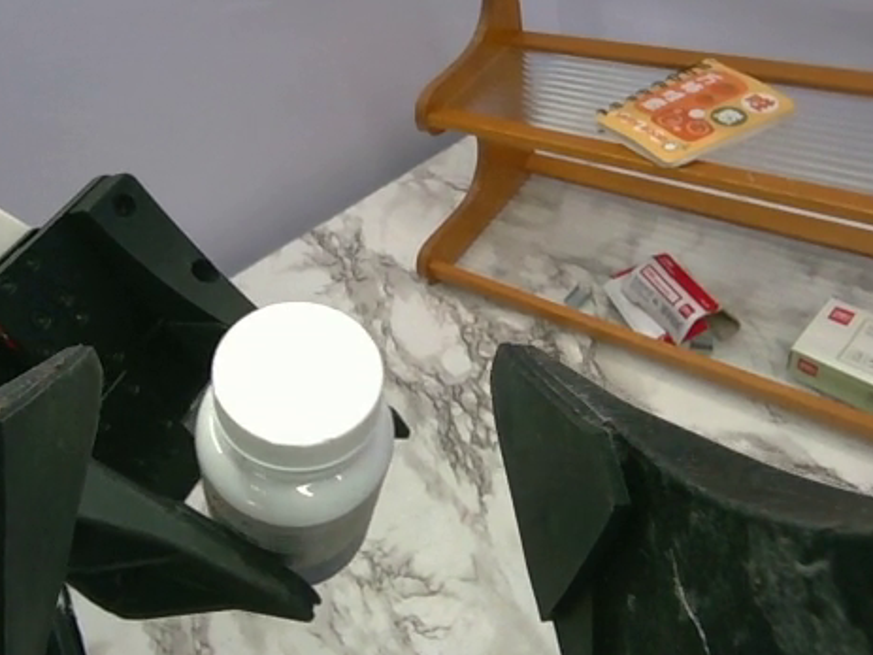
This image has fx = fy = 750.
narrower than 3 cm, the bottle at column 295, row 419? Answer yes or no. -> no
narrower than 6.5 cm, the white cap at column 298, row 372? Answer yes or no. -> yes
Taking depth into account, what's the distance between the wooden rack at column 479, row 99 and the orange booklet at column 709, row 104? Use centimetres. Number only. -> 17.4
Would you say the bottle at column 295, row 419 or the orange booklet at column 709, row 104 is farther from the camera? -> orange booklet
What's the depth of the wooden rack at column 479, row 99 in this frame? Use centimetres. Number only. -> 60.4
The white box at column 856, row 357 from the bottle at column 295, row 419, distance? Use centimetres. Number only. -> 47.1
